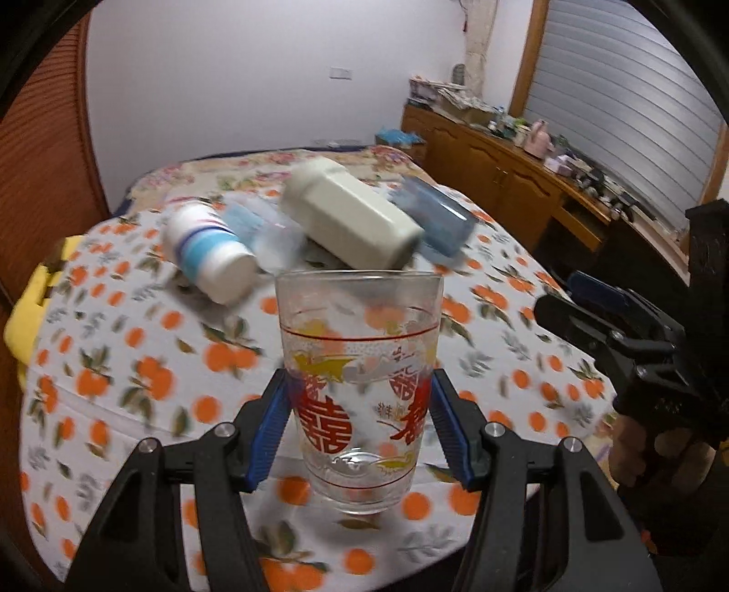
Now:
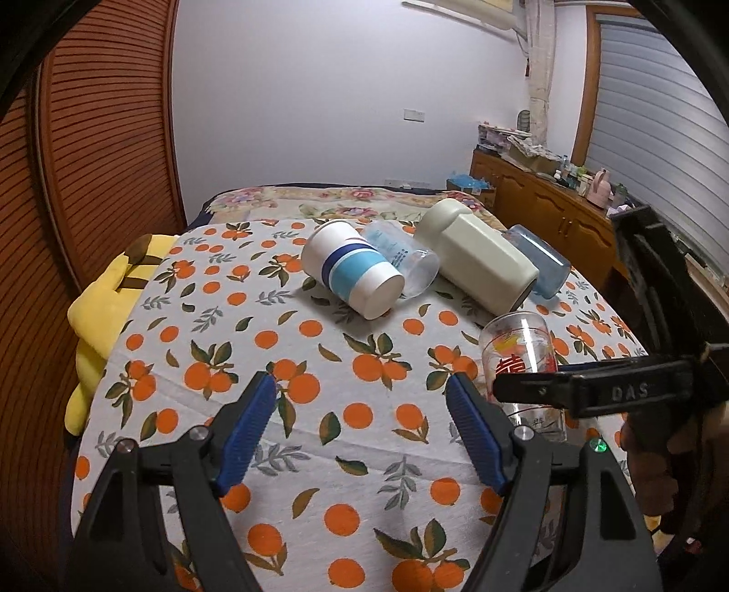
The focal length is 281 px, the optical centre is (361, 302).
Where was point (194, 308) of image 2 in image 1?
[84, 314]
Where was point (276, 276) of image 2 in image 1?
[152, 268]
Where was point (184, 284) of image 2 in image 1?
[78, 291]
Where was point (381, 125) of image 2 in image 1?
[306, 86]
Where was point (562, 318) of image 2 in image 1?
[467, 277]
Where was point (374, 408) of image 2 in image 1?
[221, 400]
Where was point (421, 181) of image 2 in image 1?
[350, 138]
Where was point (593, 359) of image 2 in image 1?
[507, 326]
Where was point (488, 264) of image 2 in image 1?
[353, 228]
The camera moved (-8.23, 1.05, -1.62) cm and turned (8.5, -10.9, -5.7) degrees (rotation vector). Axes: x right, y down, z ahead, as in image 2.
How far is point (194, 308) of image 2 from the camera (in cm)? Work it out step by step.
Same point in image 1: (84, 314)
Lens distortion: too large to triangulate
Depth by eye ≈ 24.7 cm
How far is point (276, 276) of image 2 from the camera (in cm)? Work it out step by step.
Same point in image 1: (152, 268)
Lens distortion: too large to triangulate
Depth by eye ≈ 30.0 cm
